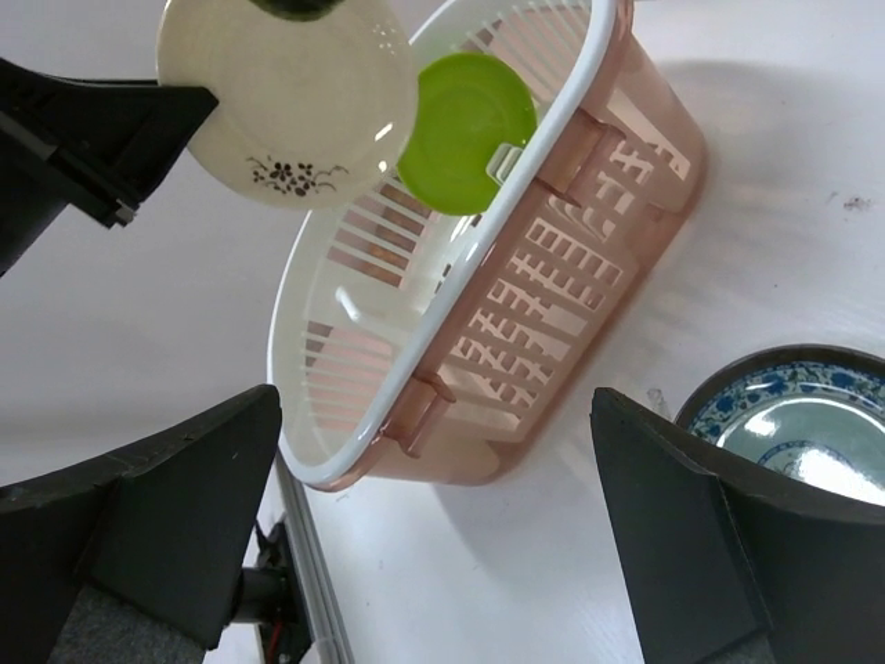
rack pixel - [553, 277]
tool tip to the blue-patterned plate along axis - 72 mm
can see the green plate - yes
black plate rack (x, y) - not found
